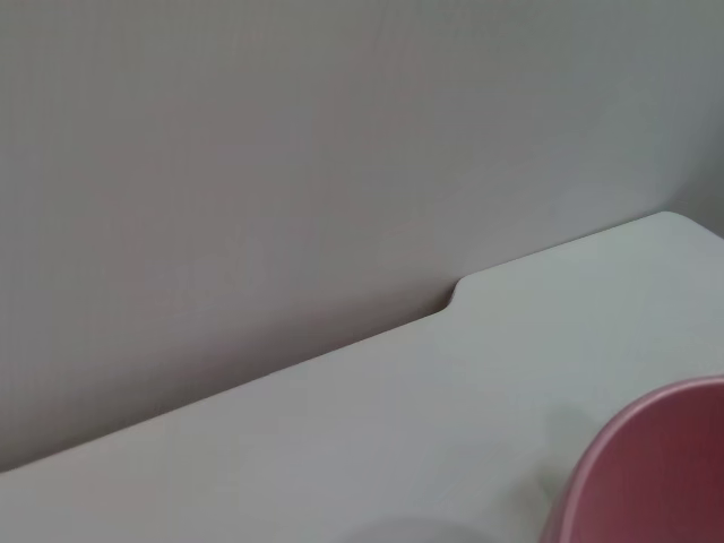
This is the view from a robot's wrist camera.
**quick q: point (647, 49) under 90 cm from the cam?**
yep

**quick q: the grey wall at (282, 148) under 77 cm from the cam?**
yep

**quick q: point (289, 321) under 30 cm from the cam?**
nope

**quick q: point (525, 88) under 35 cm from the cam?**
nope

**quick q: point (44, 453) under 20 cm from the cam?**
nope

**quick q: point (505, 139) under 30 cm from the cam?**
nope

